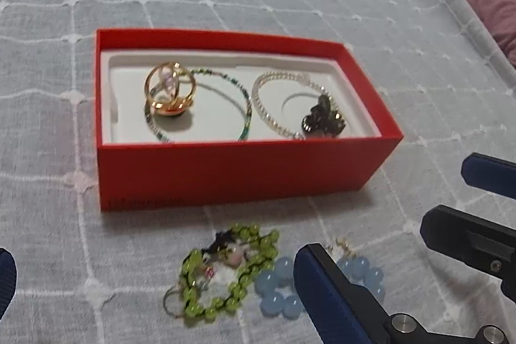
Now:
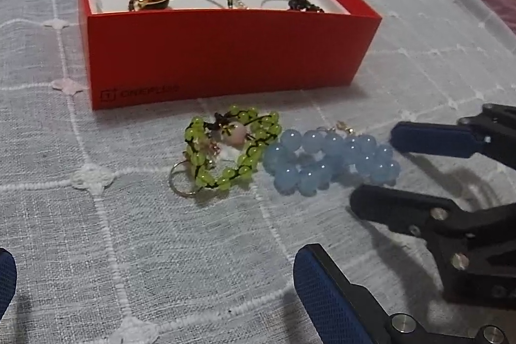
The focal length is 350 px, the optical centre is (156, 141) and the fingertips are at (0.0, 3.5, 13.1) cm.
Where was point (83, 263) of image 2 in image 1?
out of view
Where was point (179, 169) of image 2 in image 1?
[174, 290]
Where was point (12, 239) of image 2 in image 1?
[20, 339]
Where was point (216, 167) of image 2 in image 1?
[209, 290]
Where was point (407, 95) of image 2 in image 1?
[415, 201]
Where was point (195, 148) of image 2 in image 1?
[189, 283]
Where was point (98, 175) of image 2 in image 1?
[99, 291]
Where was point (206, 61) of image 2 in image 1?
[214, 181]
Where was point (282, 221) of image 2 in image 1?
out of view
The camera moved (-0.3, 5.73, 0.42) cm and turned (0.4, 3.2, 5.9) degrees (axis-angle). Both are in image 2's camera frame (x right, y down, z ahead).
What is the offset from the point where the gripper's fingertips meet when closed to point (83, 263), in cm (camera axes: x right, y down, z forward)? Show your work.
Same point in image 1: out of view, so can't triangulate
Depth ≈ 11.2 cm
Right of the camera ≈ -2.5 cm
Down from the camera ≈ 4.1 cm
From the fingertips = (right, down, depth) − fingertips = (-2.5, 4.1, 11.2) − (0.0, 3.5, 13.1) = (-2.5, 0.6, -1.9) cm
Between the fingers? maybe
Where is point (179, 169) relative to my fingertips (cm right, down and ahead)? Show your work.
Same point in image 1: (174, 290)
Lens distortion: too large to triangulate
Depth ≈ 15.0 cm
Right of the camera = (x − centre x) × depth ÷ focal length = (179 − 156) × 15.0 ÷ 350 = 1.0 cm
Down from the camera = (y − centre y) × depth ÷ focal length = (169 − 141) × 15.0 ÷ 350 = 1.2 cm
From the fingertips = (right, down, depth) − fingertips = (1.0, 1.2, 15.0) − (0.0, 3.5, 13.1) = (1.0, -2.3, 1.9) cm
Between the fingers? no
